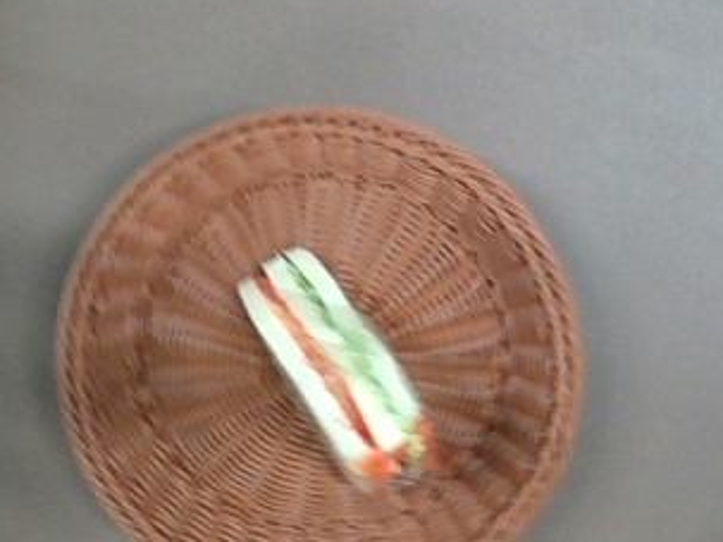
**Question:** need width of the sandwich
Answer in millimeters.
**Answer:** About 51 mm.

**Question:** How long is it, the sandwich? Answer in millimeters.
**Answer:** About 161 mm.

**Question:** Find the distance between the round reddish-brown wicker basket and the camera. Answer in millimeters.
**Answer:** About 569 mm.

